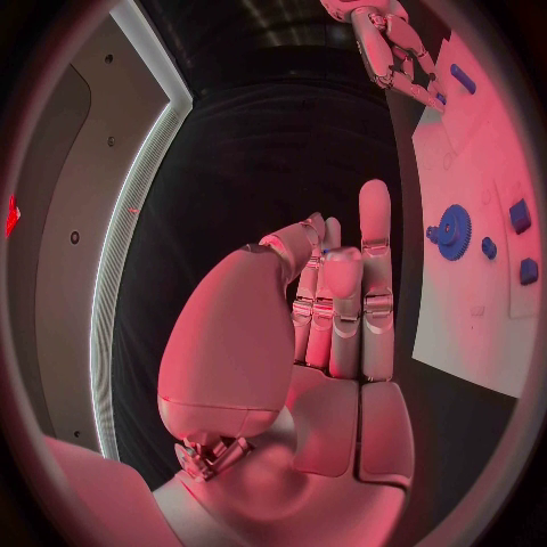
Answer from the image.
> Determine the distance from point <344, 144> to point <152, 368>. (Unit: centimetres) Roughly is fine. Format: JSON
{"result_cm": 145}
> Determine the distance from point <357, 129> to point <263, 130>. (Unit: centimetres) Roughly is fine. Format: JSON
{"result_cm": 50}
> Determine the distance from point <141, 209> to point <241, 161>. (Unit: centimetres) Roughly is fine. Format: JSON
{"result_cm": 98}
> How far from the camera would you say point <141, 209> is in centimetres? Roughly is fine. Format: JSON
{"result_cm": 97}
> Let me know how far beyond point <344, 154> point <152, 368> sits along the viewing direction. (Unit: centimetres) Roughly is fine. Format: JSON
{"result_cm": 13}
